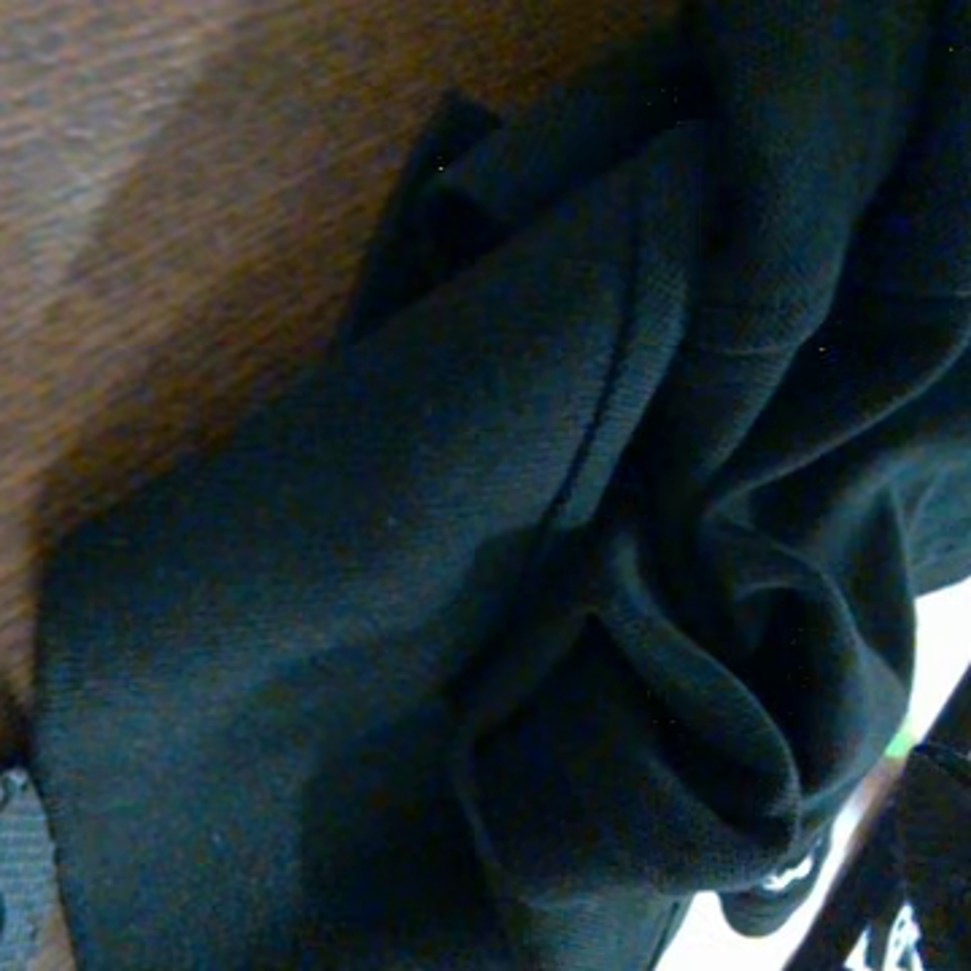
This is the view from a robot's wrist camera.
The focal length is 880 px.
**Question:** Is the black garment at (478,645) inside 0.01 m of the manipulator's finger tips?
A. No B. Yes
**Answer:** A

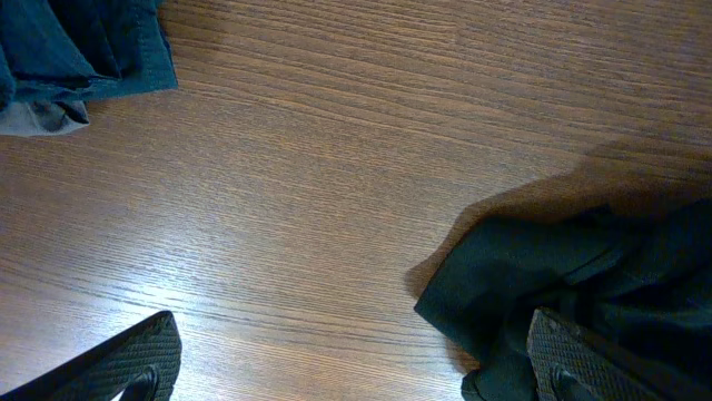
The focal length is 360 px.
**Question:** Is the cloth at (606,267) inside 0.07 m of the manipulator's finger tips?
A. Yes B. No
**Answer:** B

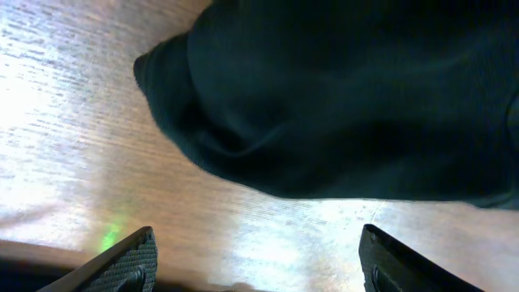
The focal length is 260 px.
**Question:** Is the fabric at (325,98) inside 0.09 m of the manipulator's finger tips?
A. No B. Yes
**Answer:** B

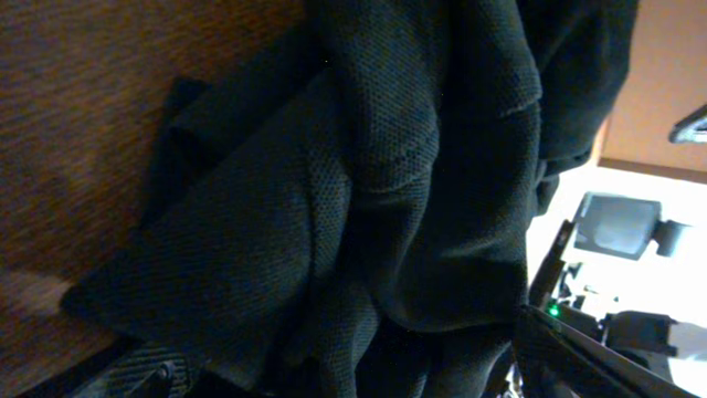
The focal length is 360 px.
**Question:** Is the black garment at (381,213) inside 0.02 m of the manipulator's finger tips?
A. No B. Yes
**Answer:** A

